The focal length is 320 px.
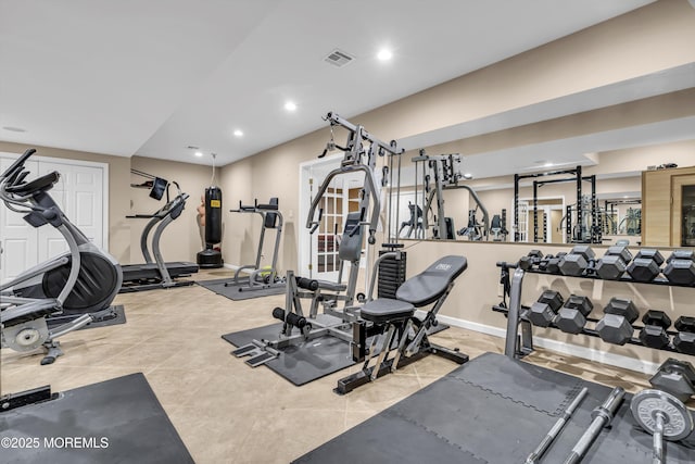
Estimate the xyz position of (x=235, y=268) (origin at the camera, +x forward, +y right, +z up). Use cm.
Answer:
(764, -271, -89)

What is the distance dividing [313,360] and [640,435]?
1.98 metres

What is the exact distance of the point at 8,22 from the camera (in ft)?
7.03

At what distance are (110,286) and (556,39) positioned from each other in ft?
15.1

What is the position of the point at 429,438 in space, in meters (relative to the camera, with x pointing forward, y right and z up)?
(1.60, 0.41, -1.04)

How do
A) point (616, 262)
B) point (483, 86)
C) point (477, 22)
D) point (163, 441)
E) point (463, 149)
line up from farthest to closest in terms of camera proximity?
point (463, 149) → point (483, 86) → point (477, 22) → point (616, 262) → point (163, 441)

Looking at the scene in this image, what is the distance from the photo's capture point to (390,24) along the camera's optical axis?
8.50 ft

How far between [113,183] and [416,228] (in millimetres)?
5587

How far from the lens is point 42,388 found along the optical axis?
189 cm

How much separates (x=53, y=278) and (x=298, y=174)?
12.1ft

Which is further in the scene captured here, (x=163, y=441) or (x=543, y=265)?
(x=543, y=265)

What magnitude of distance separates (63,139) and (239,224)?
137 inches

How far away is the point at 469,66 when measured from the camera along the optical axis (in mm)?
3211

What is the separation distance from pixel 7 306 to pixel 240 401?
7.25ft

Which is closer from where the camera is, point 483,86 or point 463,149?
point 483,86

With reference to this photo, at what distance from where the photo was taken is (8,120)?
13.3 ft

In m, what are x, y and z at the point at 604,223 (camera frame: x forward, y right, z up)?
(2.63, 2.13, 0.07)

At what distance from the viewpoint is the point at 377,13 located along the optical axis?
8.10 feet

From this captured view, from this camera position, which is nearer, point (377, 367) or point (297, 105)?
point (377, 367)

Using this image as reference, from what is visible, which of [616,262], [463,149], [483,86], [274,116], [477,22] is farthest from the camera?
[274,116]

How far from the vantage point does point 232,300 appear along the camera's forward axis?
452 cm

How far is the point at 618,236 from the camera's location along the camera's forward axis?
2.56 meters

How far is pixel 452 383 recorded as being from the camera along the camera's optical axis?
2164 millimetres
